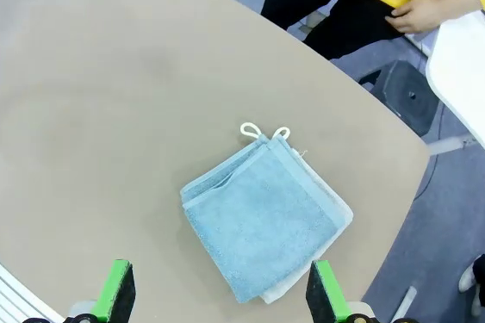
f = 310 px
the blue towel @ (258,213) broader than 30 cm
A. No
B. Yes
A. No
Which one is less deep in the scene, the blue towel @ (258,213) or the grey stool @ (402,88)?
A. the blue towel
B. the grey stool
A. the blue towel
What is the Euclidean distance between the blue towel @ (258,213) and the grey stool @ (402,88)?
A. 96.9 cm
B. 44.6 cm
A. 96.9 cm
